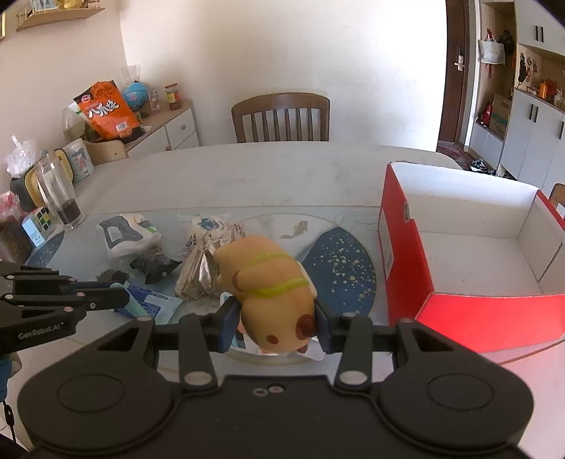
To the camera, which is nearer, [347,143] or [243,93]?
[347,143]

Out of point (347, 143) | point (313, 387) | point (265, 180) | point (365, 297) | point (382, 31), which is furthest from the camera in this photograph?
point (382, 31)

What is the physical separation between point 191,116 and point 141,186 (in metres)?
0.821

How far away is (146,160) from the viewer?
2.304 feet

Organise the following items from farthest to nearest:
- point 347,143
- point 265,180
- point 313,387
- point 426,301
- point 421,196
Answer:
1. point 347,143
2. point 265,180
3. point 421,196
4. point 426,301
5. point 313,387

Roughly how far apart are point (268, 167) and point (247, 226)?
204 millimetres

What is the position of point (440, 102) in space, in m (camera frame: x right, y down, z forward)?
(0.840, -0.708, 1.007)

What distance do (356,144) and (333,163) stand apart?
13.6cm

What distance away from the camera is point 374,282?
0.305m

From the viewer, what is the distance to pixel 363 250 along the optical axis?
34.9cm

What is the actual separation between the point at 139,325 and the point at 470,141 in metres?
3.409

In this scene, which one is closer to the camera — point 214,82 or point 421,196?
point 421,196

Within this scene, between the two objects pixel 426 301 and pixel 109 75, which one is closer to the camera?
pixel 426 301

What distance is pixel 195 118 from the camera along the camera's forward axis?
1.259 metres

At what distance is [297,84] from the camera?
1.098 m

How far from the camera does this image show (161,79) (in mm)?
1106

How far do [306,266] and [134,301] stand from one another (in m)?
0.211

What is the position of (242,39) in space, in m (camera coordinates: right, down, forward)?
(-0.155, -0.945, 0.957)

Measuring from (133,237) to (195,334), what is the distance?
1.081ft

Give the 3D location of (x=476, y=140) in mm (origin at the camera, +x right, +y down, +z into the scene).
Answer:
(2255, -1132, 2150)

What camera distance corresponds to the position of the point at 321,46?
0.950m

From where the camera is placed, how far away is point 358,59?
3.163ft

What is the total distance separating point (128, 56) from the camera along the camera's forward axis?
1003 millimetres
